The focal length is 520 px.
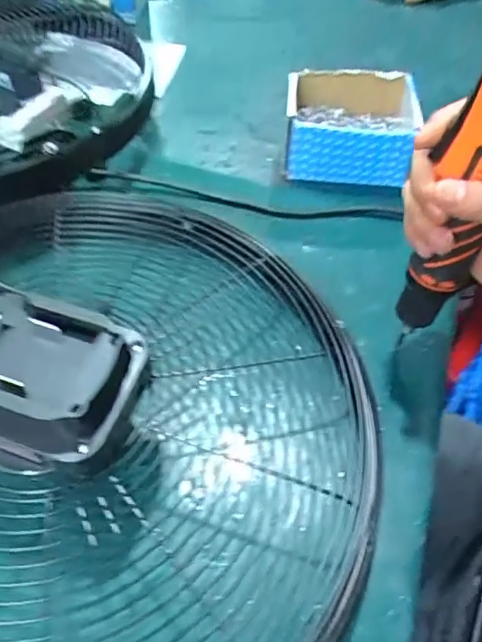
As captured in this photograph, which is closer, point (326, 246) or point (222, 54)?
point (326, 246)

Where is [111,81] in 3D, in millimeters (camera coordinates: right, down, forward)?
(-179, -332, 714)

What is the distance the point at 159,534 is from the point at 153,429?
0.268 feet

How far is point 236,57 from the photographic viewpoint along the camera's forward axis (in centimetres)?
83.2

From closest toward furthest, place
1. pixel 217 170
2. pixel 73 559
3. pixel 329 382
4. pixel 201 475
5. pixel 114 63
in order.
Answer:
pixel 73 559, pixel 201 475, pixel 329 382, pixel 217 170, pixel 114 63

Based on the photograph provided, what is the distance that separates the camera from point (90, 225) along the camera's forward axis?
516 mm

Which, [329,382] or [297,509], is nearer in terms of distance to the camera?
[297,509]

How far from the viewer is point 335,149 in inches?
20.06

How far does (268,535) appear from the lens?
14.15 inches

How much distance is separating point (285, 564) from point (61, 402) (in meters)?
0.187

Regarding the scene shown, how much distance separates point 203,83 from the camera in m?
0.858

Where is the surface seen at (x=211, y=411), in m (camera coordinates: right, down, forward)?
(-0.024, 0.073, 0.414)

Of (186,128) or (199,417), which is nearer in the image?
(199,417)

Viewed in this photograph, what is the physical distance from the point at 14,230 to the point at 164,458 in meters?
0.263

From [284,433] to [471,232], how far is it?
0.648 ft

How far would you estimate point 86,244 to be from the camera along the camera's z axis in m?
0.498

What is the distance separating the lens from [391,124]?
1.850 feet

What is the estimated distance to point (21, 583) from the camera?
328 millimetres

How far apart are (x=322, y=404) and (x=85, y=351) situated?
0.198m

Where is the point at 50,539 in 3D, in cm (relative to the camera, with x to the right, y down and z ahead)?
(-12.7, 14.6, 34.4)

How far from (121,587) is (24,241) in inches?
12.59

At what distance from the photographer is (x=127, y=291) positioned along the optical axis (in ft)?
1.560

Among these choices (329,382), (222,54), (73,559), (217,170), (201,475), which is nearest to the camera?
(73,559)
